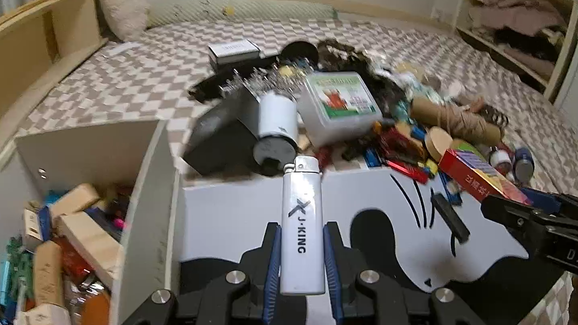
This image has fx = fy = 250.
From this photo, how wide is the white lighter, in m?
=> 0.020 metres
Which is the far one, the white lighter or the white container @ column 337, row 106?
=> The white container
